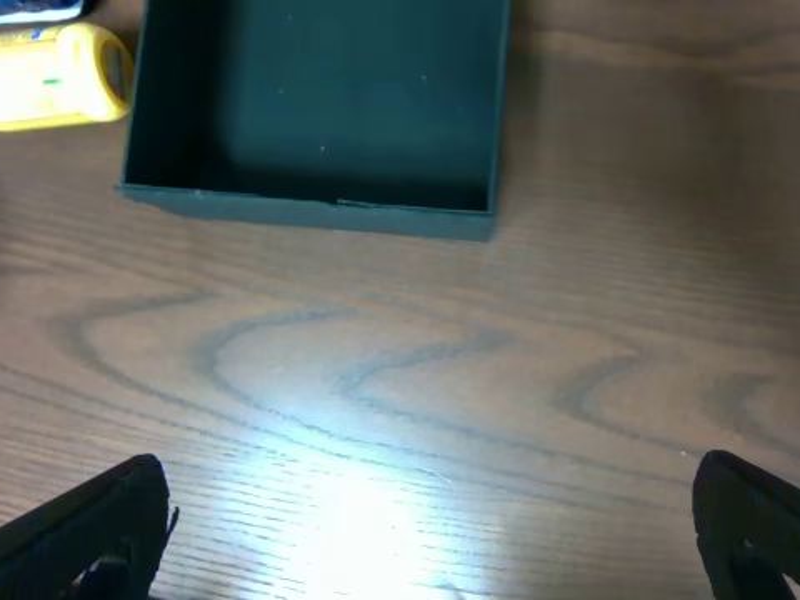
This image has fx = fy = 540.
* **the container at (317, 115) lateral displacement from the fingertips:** left: 7.1cm
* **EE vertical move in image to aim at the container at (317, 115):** up
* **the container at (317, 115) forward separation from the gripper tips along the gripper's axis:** 30.1cm
